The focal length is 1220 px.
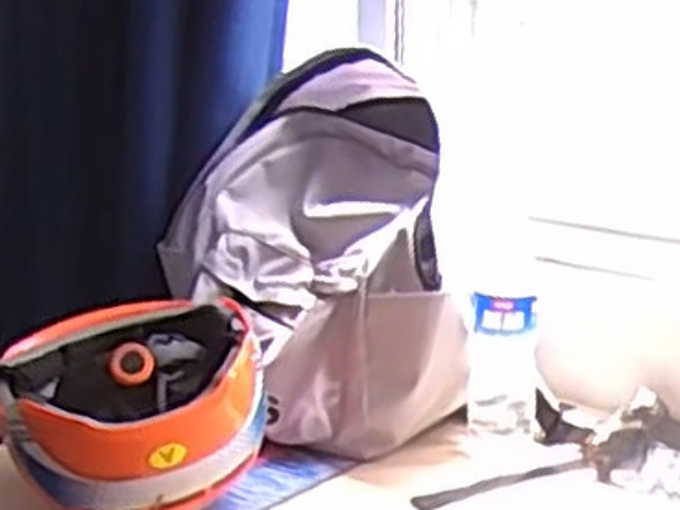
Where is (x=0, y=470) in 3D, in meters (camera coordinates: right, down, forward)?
(-0.308, 0.196, 1.150)

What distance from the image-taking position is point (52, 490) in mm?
961

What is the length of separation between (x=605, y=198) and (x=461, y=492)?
1.043ft

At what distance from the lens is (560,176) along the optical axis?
1.178 metres

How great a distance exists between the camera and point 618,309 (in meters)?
1.183

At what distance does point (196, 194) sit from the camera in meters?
1.350

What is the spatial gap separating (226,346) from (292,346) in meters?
0.173

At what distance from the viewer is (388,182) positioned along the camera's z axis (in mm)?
1339

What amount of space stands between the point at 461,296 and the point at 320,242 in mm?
234

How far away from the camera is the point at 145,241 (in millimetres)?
1469

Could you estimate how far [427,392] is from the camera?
116.1 cm

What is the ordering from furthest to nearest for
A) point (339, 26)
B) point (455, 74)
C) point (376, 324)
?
point (339, 26) → point (455, 74) → point (376, 324)

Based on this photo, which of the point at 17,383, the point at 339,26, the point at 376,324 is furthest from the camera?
the point at 339,26

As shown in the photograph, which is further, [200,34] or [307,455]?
[200,34]

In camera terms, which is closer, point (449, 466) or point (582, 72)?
point (449, 466)

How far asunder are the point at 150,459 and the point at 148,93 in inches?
21.88

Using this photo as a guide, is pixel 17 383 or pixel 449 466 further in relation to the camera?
pixel 449 466

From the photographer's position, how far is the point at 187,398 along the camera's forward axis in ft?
3.230

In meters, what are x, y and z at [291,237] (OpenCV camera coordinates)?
(-0.053, -0.019, 1.336)

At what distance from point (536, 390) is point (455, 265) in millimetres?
158

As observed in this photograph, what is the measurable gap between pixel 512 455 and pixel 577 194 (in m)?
0.264

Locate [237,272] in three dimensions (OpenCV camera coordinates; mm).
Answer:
(-108, 18, 1303)

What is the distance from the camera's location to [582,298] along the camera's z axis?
1.172 metres
